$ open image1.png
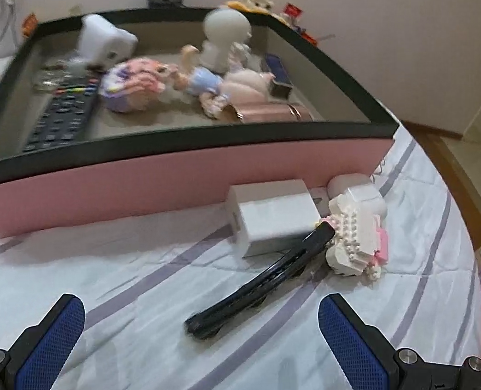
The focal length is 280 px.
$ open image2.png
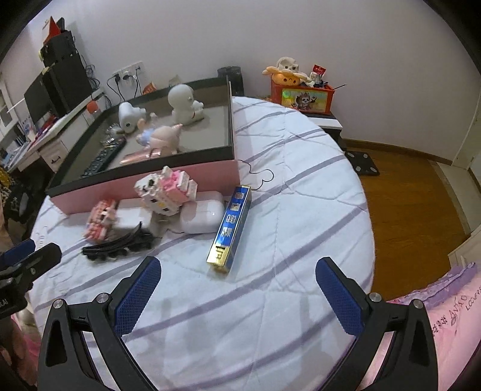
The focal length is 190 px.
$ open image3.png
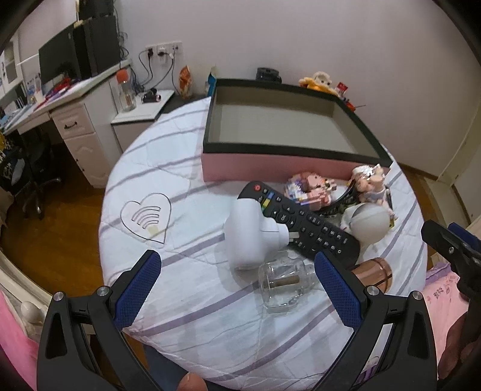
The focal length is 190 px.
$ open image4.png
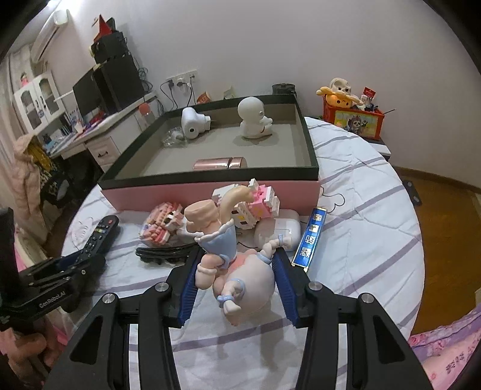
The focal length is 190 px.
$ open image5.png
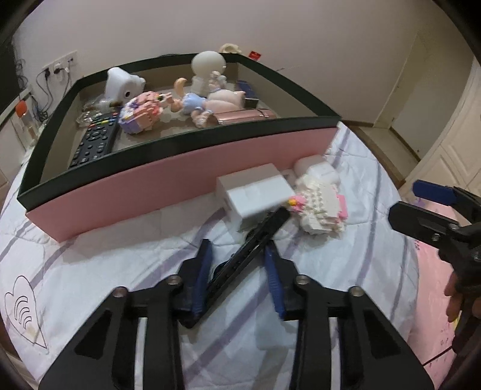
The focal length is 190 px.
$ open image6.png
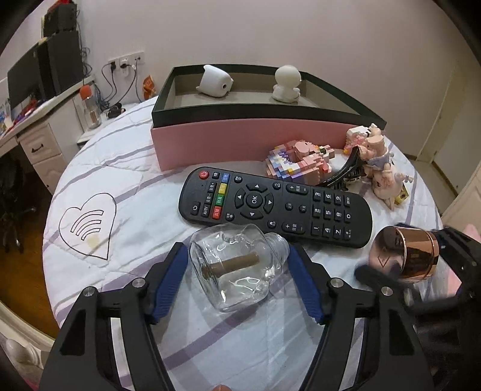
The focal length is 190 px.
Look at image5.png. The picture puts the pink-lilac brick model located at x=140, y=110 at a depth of 14.9 cm.
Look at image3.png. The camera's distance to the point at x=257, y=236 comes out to 14.4 cm.
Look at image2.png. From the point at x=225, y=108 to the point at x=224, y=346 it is 33.7 cm.
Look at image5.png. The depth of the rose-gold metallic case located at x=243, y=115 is 13.3 cm.
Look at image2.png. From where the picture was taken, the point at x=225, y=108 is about 29.9 cm away.
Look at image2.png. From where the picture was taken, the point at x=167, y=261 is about 15.4 cm away.
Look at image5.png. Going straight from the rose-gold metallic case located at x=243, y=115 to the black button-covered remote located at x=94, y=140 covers 14.6 cm.
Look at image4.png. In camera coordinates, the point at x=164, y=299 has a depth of 6.9 cm.
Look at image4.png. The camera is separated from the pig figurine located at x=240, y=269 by 10.1 cm.
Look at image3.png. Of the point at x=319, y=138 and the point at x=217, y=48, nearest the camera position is the point at x=319, y=138.
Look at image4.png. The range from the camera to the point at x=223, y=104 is 32.5 cm.
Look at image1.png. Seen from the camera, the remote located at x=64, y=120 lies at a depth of 17.1 cm.
